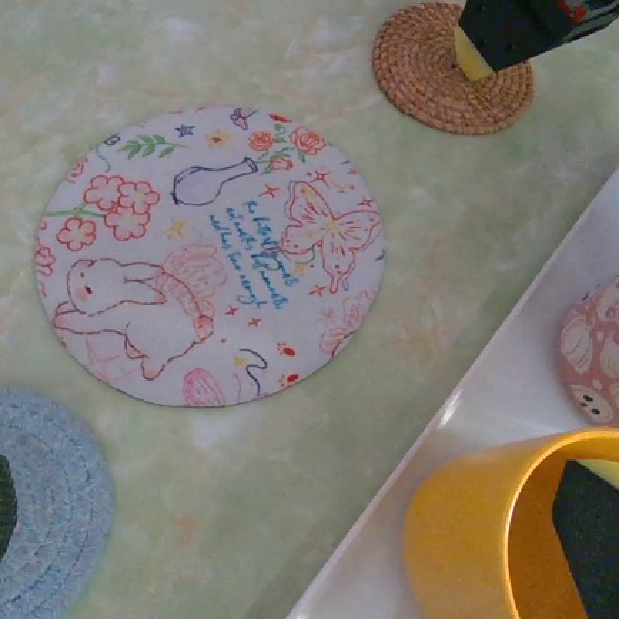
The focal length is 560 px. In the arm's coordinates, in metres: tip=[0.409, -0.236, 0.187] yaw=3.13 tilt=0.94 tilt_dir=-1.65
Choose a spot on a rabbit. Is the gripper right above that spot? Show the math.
Rabbit: pixel (136, 308)
Going straight down, the gripper lands at: (249, 500)
Offset right in the picture ≈ -0.059 m
Offset up in the picture ≈ 0.087 m
Picture right, in the arm's axes = (cos(yaw), sin(yaw)) = (cos(3.13), sin(3.13)) = (-1.000, 0.012)
Picture up, in the arm's axes = (-sin(yaw), cos(yaw)) = (-0.012, -1.000)
Move = offset right × picture right + offset up × picture up = -0.059 × (-1.000, 0.012) + 0.087 × (-0.012, -1.000) = (0.058, -0.088) m
Goal = tip + move = (0.409, -0.236) + (0.058, -0.088) = (0.467, -0.324) m
Length of the move = √(0.058² + (-0.088)²) = 0.105 m
Lined up (within 0.02 m)? 0.105 ≥ 0.02, so no
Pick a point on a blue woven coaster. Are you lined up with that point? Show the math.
Blue woven coaster: pixel (34, 469)
Going straight down, the gripper lands at: (249, 500)
Offset right in the picture ≈ -0.094 m
Offset up in the picture ≈ 0.010 m
Picture right, in the arm's axes = (cos(yaw), sin(yaw)) = (cos(3.13), sin(3.13)) = (-1.000, 0.012)
Picture up, in the arm's axes = (-sin(yaw), cos(yaw)) = (-0.012, -1.000)
Move = offset right × picture right + offset up × picture up = -0.094 × (-1.000, 0.012) + 0.010 × (-0.012, -1.000) = (0.094, -0.011) m
Goal = tip + move = (0.409, -0.236) + (0.094, -0.011) = (0.503, -0.247) m
Length of the move = √(0.094² + (-0.011)²) = 0.095 m
Lined up (within 0.02 m)? 0.095 ≥ 0.02, so no
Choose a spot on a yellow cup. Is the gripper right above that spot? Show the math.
Yellow cup: pixel (475, 535)
Going straight down, the gripper lands at: (249, 500)
Offset right in the picture ≈ 0.067 m
Offset up in the picture ≈ -0.012 m
Picture right, in the arm's axes = (cos(yaw), sin(yaw)) = (cos(3.13), sin(3.13)) = (-1.000, 0.012)
Picture up, in the arm's axes = (-sin(yaw), cos(yaw)) = (-0.012, -1.000)
Move = offset right × picture right + offset up × picture up = 0.067 × (-1.000, 0.012) + (-0.012) × (-0.012, -1.000) = (-0.067, 0.013) m
Goal = tip + move = (0.409, -0.236) + (-0.067, 0.013) = (0.342, -0.223) m
Length of the move = √((-0.067)² + 0.013²) = 0.068 m
Lined up (within 0.02 m)? 0.068 ≥ 0.02, so no
